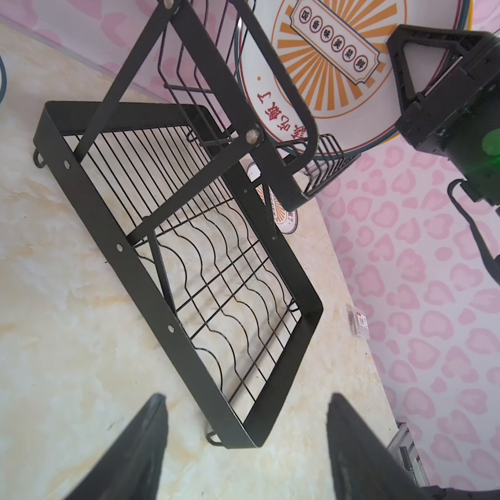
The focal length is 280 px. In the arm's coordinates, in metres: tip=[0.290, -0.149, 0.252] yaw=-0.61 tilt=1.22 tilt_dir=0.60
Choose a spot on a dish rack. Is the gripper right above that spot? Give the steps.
Dish rack: at (143, 163)
Spot straight below the gripper: (43, 443)
Offset right in the image ≈ 0.009 m
Offset up in the image ≈ 0.326 m
Image right, in the arm's axes = (cos(yaw), sin(yaw)) = (cos(-0.61), sin(-0.61)) = (0.820, -0.573)
Image up, in the arm's axes = (-sin(yaw), cos(yaw)) = (0.573, 0.820)
Move = offset right × image right + offset up × image up = 0.009 × (0.820, -0.573) + 0.326 × (0.573, 0.820) = (0.194, 0.262) m
Target = tip + move = (0.290, -0.149) + (0.194, 0.262) = (0.484, 0.113) m
Length of the move = √(0.194² + 0.262²) = 0.326 m
Lined up (within 0.02 m)? 0.326 ≥ 0.02, so no
